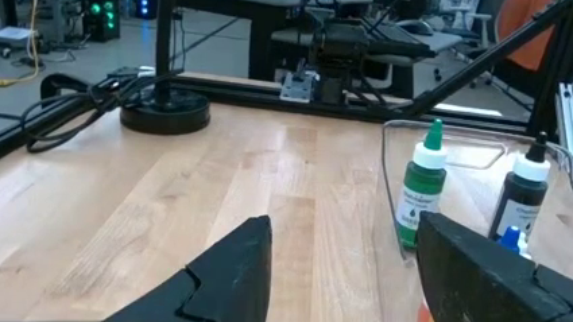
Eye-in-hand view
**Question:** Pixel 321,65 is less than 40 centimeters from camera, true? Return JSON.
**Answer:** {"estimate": false}

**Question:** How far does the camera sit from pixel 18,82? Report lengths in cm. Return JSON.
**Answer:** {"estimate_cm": 327.1}

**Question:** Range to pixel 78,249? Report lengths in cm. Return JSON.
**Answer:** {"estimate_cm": 36.8}

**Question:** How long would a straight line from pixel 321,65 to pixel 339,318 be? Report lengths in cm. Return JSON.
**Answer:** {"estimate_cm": 48.9}

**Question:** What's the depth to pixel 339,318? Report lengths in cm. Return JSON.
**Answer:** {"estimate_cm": 32.7}

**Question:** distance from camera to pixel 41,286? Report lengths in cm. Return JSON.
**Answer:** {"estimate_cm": 32.9}

